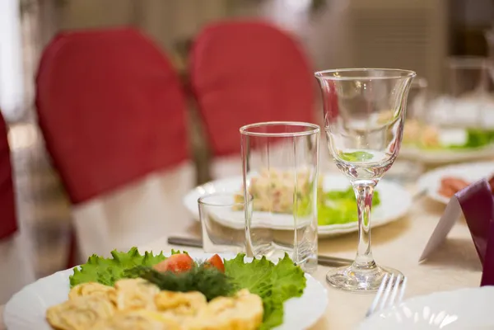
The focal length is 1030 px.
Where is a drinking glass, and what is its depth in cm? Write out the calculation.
Position in the image: (363, 151)
Endpoints: (360, 291), (366, 68)
Span in the image = √((366 − 360)² + (291 − 68)²) = 223 px
True span ≈ 18.7 cm
Distance = focal length × true span ÷ span in the image = 1030 × 18.7 ÷ 223 = 86.4 cm
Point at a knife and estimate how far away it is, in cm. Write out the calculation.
Position in the image: (199, 244)
Endpoints: (168, 239), (351, 262)
Span in the image = √((351 − 168)² + (262 − 239)²) = 184 px
True span ≈ 17.3 cm
Distance = focal length × true span ÷ span in the image = 1030 × 17.3 ÷ 184 = 96.8 cm
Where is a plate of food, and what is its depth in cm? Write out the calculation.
Position in the image: (328, 203)
Endpoints: (183, 200), (410, 205)
Span in the image = √((410 − 183)² + (205 − 200)²) = 227 px
True span ≈ 22.9 cm
Distance = focal length × true span ÷ span in the image = 1030 × 22.9 ÷ 227 = 103.9 cm
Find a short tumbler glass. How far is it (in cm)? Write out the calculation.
Position in the image: (281, 190)
Endpoints: (277, 123), (296, 263)
Span in the image = √((296 − 277)² + (263 − 123)²) = 141 px
True span ≈ 12.1 cm
Distance = focal length × true span ÷ span in the image = 1030 × 12.1 ÷ 141 = 88.4 cm
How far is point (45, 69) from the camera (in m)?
1.237
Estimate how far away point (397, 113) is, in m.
0.862
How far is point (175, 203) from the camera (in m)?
1.512
